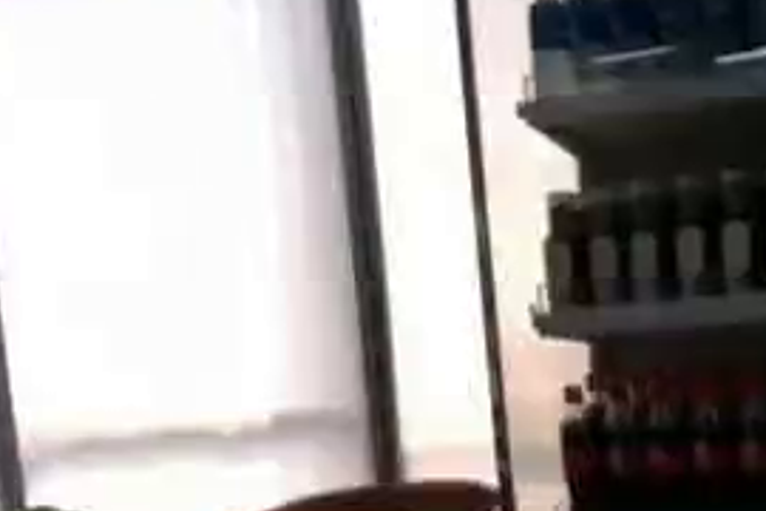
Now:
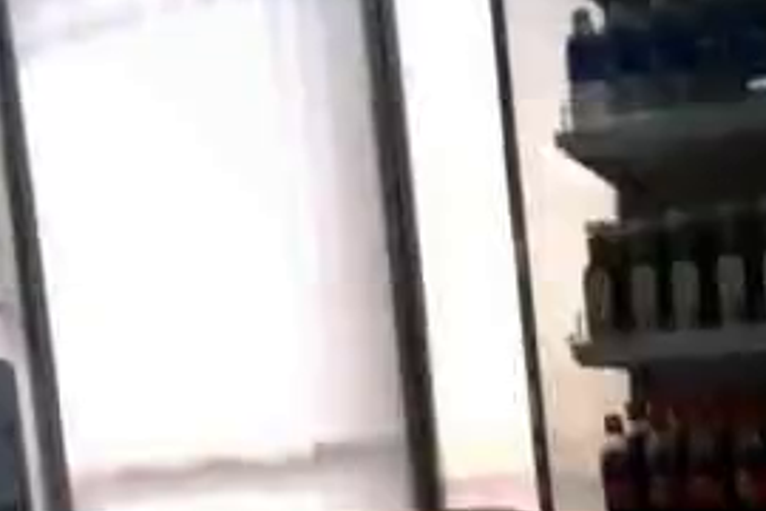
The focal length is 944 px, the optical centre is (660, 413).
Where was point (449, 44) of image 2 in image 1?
[412, 10]
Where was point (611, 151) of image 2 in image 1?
[573, 122]
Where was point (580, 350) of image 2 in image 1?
[540, 320]
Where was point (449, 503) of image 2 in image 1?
[408, 475]
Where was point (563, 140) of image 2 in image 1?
[525, 110]
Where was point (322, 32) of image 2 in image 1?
out of view
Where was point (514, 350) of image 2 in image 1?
[475, 322]
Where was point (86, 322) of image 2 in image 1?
[36, 287]
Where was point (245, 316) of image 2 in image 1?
[201, 283]
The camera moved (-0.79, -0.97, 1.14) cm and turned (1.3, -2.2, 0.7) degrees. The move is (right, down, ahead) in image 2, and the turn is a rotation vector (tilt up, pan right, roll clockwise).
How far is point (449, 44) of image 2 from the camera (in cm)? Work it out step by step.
Match in image 1: (412, 10)
Lens distortion: small
Without the rotation = (412, 10) rotated by (-1.3, 2.2, -0.7) degrees = (448, 41)
Shift in y = 41 - 44 = -3 px, too small to triangulate
Estimated depth ≈ 219.6 cm
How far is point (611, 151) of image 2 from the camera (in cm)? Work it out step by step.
Match in image 1: (573, 122)
Lens distortion: small
Without the rotation = (573, 122) rotated by (-1.3, 2.2, -0.7) degrees = (607, 147)
Shift in x = 607 - 611 = -4 px, too small to triangulate
Estimated depth ≈ 152.5 cm
